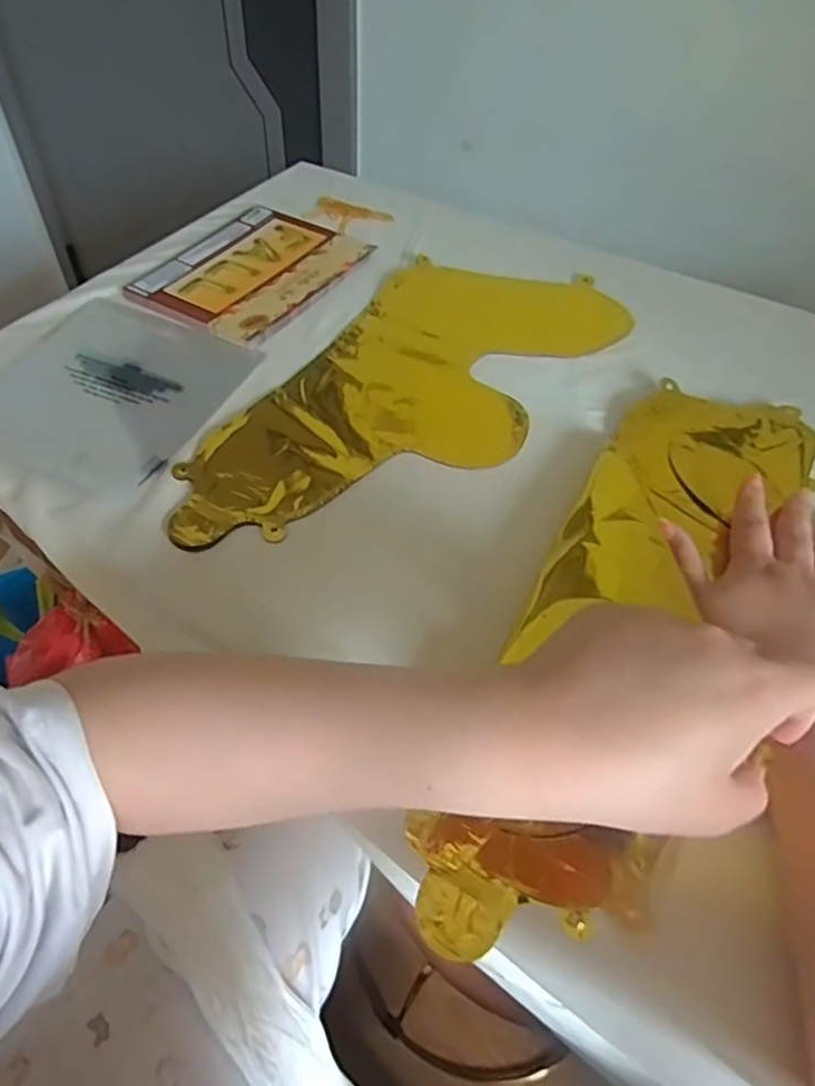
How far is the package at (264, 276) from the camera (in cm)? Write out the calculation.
Edges: (125, 294), (373, 246)
True size: about 25.4 cm
Size in pixels = sqrt((373 - 125)^2 + (294 - 246)^2) = 253 px
Focal length: about 670 px
Depth = focal length * true size / size in pixels = 670 * 25.4 / 253 = 67.3 cm
